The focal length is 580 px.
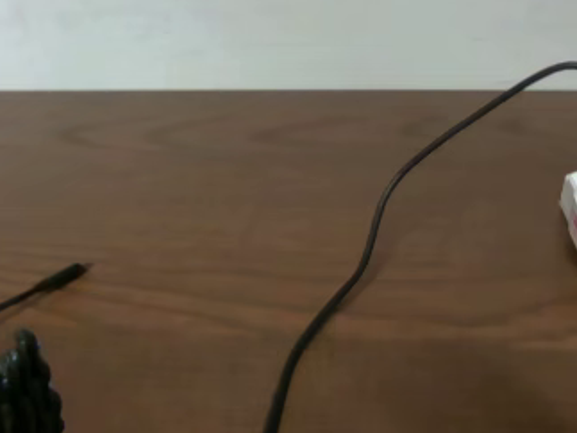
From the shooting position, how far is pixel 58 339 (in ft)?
1.137

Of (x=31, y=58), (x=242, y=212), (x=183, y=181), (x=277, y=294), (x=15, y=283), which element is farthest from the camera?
(x=31, y=58)

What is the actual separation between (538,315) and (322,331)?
12.3 cm

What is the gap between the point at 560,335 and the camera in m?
0.310

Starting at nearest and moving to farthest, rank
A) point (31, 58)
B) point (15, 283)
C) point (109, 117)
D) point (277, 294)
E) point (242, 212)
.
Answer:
1. point (277, 294)
2. point (15, 283)
3. point (242, 212)
4. point (109, 117)
5. point (31, 58)

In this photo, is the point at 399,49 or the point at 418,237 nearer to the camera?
the point at 418,237

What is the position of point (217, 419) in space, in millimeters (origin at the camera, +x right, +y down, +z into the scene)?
(-34, 98, 291)

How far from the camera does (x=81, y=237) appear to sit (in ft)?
1.407

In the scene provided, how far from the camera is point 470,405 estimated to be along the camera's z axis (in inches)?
11.04

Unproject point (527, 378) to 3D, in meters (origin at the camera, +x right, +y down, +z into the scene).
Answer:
(0.121, 0.082, 0.289)

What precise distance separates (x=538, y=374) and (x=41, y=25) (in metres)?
0.578

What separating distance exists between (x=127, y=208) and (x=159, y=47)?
9.03 inches

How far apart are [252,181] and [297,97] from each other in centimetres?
16.5

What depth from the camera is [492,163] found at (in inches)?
18.15

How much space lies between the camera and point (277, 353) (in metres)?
0.321

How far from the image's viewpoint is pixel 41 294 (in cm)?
38.1

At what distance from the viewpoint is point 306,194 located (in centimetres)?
44.7

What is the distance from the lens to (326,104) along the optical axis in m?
0.578

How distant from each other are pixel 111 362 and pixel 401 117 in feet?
1.122

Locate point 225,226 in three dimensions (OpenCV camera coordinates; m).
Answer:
(-0.044, 0.007, 0.423)

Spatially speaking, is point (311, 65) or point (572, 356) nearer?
point (572, 356)

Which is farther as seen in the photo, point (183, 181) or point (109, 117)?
point (109, 117)

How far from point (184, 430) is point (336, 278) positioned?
0.423 feet
